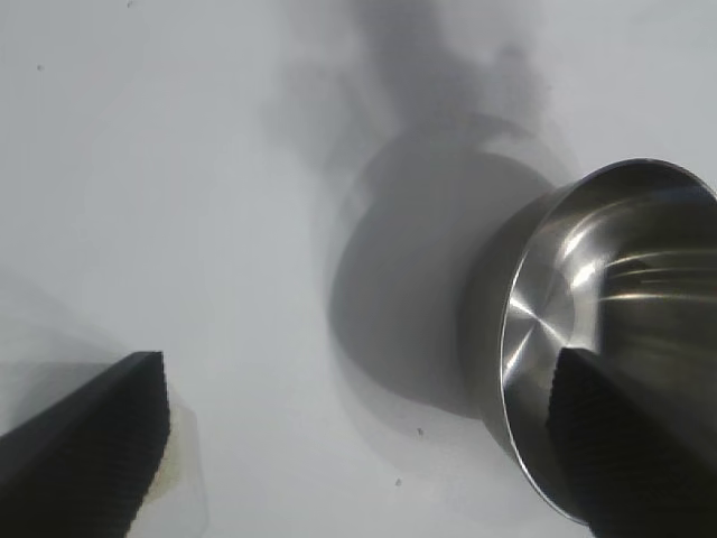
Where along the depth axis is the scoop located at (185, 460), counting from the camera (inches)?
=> It's 13.1 inches away.
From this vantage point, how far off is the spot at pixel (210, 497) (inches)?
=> I'd say 13.4 inches.
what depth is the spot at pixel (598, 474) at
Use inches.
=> 3.9 inches, roughly.
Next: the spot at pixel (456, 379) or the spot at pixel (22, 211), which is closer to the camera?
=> The spot at pixel (22, 211) is nearer the lens.
